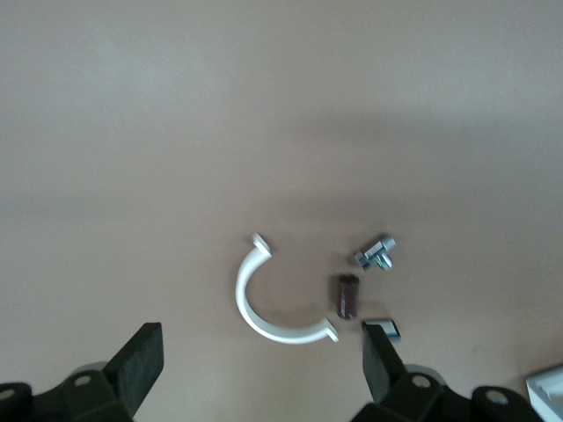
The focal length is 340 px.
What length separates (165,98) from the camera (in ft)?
1.328

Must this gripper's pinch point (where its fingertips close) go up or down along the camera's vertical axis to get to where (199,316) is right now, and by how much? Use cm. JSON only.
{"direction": "down", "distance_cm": 8.7}

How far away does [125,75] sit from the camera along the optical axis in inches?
15.53

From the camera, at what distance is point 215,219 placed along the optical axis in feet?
1.496

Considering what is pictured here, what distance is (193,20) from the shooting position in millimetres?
380

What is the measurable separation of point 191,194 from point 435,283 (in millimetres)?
373

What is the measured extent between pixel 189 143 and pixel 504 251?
0.468 meters

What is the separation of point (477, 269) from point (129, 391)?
51.1cm

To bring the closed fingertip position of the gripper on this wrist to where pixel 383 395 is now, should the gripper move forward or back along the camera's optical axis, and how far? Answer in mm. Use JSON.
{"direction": "back", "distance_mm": 45}

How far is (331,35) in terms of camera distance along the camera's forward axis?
0.393 metres

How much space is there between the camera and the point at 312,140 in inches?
16.91

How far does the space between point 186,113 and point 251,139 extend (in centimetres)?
8.3

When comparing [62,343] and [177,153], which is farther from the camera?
[62,343]

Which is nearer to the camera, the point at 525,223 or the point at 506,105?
the point at 506,105

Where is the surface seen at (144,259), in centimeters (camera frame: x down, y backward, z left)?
(6.2, -46.9, 19.3)

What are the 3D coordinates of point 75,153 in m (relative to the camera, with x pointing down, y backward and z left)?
(-0.076, -0.419, 0.259)

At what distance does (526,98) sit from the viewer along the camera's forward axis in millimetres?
427

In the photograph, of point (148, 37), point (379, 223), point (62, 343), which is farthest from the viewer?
point (62, 343)

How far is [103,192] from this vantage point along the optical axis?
1.432ft

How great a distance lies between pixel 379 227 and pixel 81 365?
19.42 inches

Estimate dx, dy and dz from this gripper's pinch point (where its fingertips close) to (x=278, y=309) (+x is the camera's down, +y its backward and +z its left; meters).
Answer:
(0.079, -0.341, -0.002)

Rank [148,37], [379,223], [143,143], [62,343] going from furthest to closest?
[62,343] > [379,223] > [143,143] > [148,37]

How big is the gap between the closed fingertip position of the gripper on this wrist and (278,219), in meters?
0.302

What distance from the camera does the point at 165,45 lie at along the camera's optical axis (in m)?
0.387

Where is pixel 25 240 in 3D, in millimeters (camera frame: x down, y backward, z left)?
(34, -451, 345)

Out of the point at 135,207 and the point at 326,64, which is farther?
the point at 135,207

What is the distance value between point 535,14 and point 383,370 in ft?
1.569
